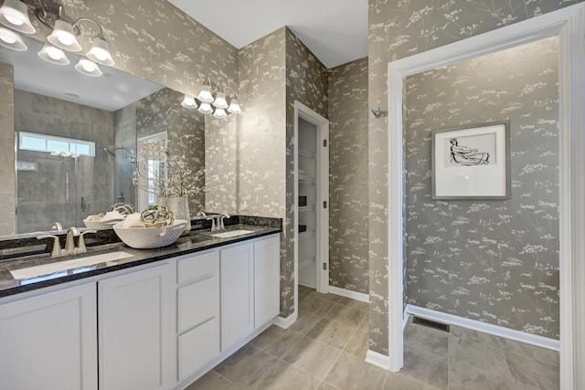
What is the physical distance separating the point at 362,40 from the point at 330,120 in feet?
2.85

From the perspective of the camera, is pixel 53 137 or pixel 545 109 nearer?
pixel 53 137

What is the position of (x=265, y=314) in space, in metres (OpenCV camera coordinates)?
(-0.24, 1.06, 2.00)

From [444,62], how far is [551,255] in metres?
1.75

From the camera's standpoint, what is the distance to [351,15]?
1.97m

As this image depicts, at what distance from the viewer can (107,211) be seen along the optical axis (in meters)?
1.57

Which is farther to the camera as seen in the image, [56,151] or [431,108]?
[431,108]

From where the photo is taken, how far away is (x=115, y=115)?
162 centimetres

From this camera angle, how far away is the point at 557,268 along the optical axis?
5.83 feet

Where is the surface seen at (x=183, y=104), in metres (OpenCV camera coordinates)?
(-0.98, -0.81, 2.03)

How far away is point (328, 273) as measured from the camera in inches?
114

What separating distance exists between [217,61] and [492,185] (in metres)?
2.83

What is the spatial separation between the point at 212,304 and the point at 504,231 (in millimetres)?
2453

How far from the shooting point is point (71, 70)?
143 cm

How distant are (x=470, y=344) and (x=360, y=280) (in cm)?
107

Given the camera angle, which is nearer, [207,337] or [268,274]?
[207,337]

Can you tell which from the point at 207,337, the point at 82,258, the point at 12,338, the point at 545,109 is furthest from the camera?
the point at 545,109

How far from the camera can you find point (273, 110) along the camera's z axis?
219 cm

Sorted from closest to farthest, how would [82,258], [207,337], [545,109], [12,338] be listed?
[12,338], [82,258], [207,337], [545,109]

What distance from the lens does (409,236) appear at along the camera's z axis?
237 cm

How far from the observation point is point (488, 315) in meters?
2.02

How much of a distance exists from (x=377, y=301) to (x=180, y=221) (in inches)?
62.5

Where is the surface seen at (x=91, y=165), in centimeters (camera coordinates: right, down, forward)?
(-134, -20, 151)
